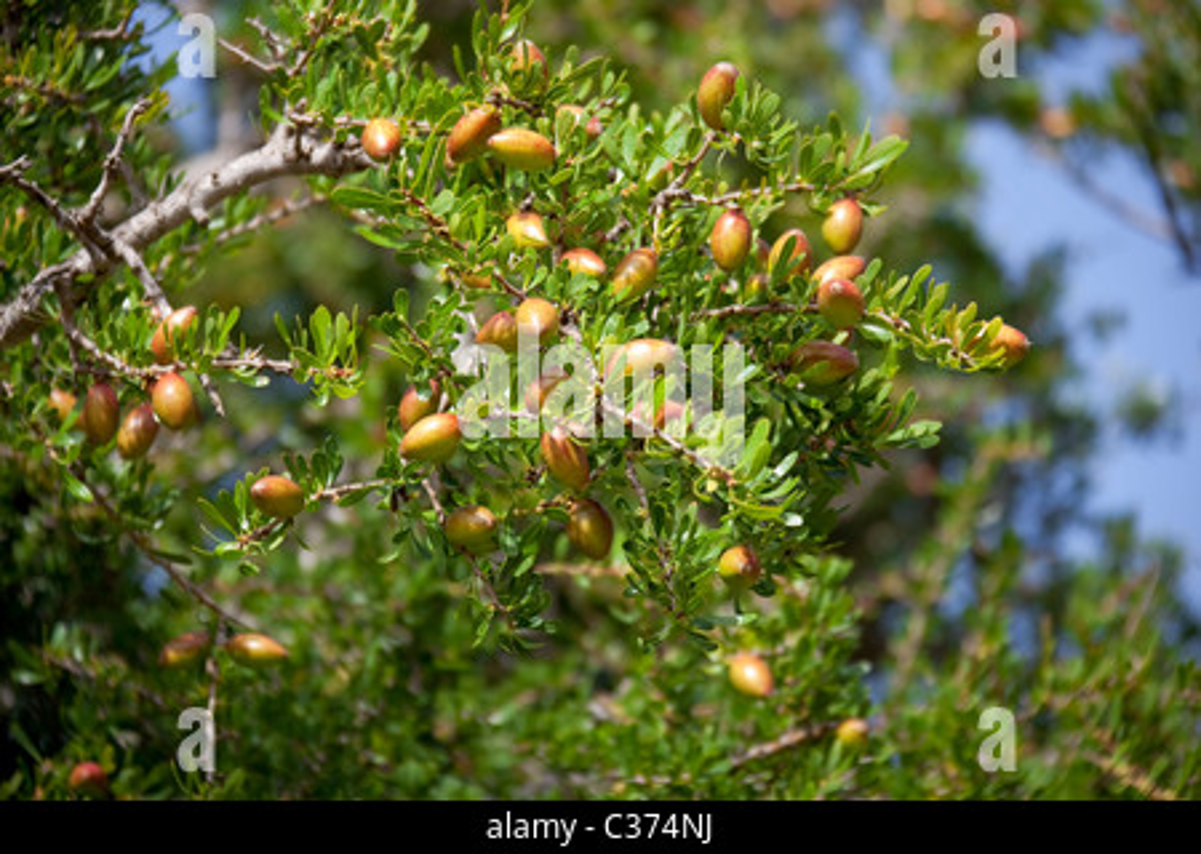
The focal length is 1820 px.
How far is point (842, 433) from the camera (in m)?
0.82
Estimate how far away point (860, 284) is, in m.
0.80
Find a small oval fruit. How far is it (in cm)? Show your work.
Pixel: (823, 361)
Opposite edges: (791, 361), (858, 364)
Size in the image = sqrt((858 - 791)^2 + (364 - 361)^2) = 67 px
Real size ≈ 2.9 cm
Distance from the camera = focal length * real size / size in the image = 1820 * 2.9 / 67 = 78.8 cm
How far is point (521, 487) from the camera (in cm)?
79.6
